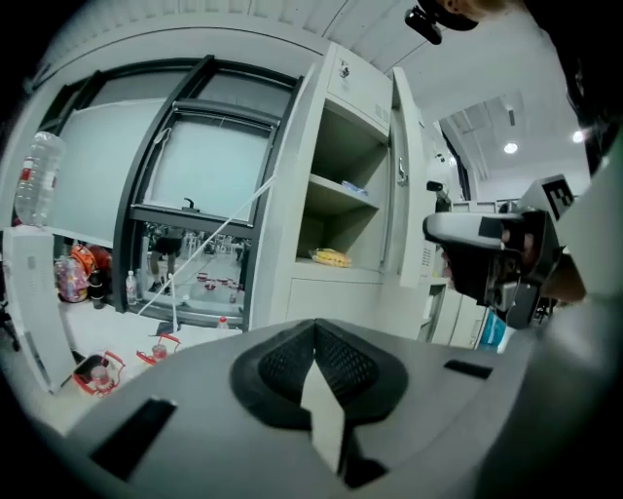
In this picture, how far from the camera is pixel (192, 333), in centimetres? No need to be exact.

66 cm or so.

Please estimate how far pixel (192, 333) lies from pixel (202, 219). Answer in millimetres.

Just about 678 mm.

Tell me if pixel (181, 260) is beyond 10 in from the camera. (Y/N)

Y

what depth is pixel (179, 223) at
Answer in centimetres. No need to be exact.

Close to 67 cm.

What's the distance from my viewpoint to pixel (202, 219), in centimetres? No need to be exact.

Pixel (202, 219) sits about 72 cm away.

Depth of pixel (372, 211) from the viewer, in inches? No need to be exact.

The depth is 17 in.

